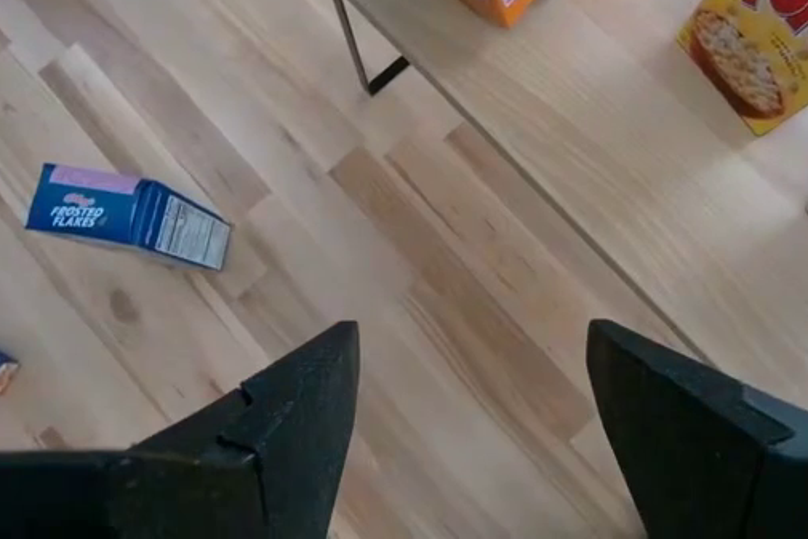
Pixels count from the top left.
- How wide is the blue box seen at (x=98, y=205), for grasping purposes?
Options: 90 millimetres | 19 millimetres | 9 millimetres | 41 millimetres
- 41 millimetres
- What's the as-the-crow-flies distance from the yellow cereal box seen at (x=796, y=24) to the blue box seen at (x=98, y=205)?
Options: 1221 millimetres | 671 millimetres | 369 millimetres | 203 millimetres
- 369 millimetres
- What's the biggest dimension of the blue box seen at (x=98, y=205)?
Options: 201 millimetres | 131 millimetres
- 131 millimetres
